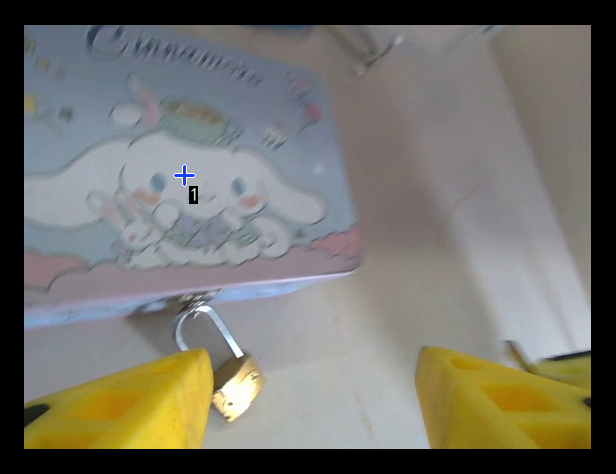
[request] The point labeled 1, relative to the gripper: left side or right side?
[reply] left
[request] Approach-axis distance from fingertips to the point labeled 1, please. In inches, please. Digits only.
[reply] 3
